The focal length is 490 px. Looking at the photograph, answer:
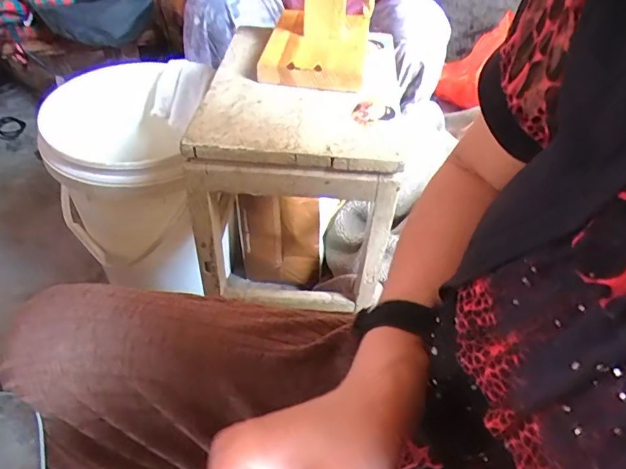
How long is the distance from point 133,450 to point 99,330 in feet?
0.292

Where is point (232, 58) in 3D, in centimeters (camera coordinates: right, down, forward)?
(-11.5, -25.3, 70.9)

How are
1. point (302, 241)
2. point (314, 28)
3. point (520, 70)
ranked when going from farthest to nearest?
point (302, 241) > point (314, 28) > point (520, 70)

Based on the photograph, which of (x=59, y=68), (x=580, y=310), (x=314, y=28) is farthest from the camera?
(x=59, y=68)

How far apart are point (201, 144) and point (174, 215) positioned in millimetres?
235

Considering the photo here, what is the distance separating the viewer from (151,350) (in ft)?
1.095

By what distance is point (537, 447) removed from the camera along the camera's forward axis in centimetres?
20.2

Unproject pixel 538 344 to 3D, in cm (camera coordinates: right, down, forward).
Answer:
(9.3, 4.6, 20.4)

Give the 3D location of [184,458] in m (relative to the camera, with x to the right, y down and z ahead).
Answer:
(-0.088, 0.154, 0.338)

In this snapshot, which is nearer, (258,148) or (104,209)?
(258,148)

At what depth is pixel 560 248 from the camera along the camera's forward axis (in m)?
0.194

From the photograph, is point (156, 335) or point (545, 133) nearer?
point (545, 133)

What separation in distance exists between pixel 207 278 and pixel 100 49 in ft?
1.991

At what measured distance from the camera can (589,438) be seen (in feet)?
0.581

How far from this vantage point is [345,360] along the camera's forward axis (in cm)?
37.5

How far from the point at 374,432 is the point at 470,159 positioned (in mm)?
208

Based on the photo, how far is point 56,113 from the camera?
865 millimetres

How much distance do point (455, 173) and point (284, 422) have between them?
0.716 feet

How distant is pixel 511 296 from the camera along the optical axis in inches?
8.46

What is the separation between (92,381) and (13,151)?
1033 mm

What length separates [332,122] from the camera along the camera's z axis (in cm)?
60.1

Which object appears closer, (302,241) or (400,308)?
(400,308)

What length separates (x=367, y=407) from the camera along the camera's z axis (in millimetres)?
224
